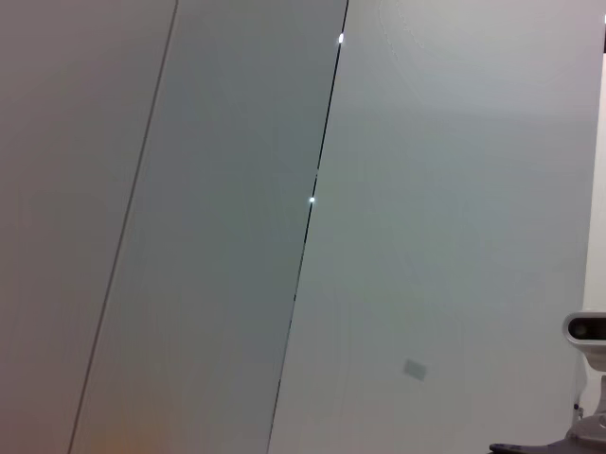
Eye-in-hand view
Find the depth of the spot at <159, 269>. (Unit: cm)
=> Approximately 59cm.
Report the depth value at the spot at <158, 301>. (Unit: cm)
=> Estimated at 59cm.
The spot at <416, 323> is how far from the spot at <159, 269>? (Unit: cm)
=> It's about 39cm.
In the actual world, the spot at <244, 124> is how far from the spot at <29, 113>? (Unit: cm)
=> Somewhere around 31cm.
